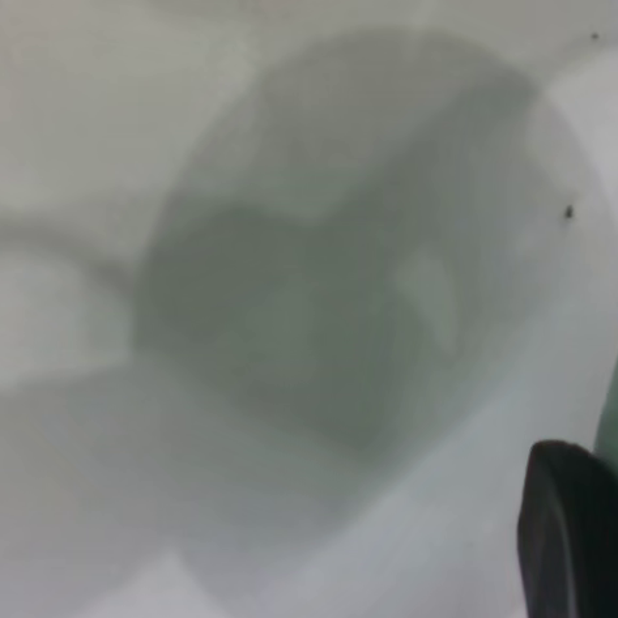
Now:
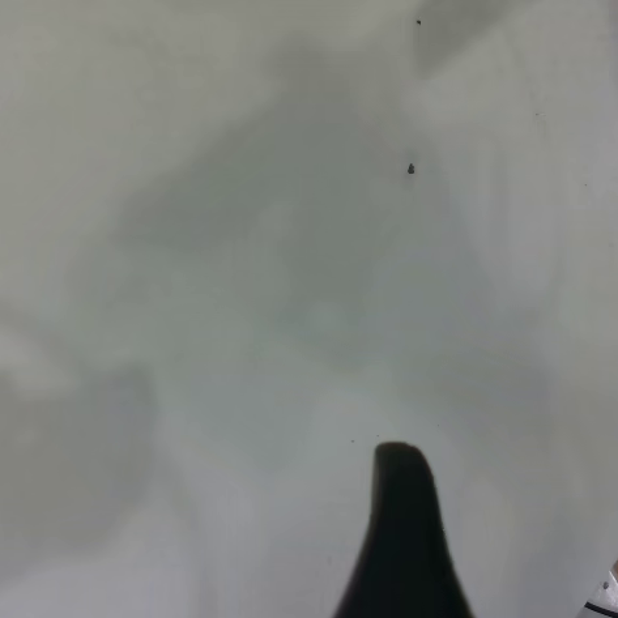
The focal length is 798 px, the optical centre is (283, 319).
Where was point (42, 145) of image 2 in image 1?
[155, 140]
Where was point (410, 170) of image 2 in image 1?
[569, 213]
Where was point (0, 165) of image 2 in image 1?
[101, 160]
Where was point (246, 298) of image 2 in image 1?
[371, 356]
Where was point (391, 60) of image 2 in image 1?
[559, 79]
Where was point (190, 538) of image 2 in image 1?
out of view
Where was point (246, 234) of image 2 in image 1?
[380, 276]
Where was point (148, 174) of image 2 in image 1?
[276, 190]
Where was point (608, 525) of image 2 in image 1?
out of view
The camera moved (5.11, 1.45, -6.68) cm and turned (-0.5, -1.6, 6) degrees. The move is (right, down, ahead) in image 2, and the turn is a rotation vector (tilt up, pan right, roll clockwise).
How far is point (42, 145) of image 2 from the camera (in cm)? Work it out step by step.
Match in image 1: (155, 140)
Lens distortion: small
With the camera's turn undone = (155, 140) rotated by (0.5, 1.6, -6) degrees = (159, 147)
Disparity in x = 159 - 42 = 117 px
Pixels from centre = 159 - 283 = -124 px
Depth = (focal length * move right - pixels from centre * move ahead) / disparity = (798 * 5.11 - (-124) * (-6.68)) / 117 = (4077.78 - 828.32) / 117 = 3249.46 / 117 = 27.8 cm
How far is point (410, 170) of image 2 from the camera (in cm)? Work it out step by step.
Match in image 1: (569, 213)
Lens distortion: small
With the camera's turn undone = (569, 213) rotated by (0.5, 1.6, -6) degrees = (582, 174)
Disparity in x = 582 - 410 = 172 px
Pixels from centre = 582 - 283 = 299 px
Depth = (focal length * move right - pixels from centre * move ahead) / disparity = (798 * 5.11 - 299 * (-6.68)) / 172 = (4077.78 - (-1997.32)) / 172 = 6075.1 / 172 = 35.3 cm
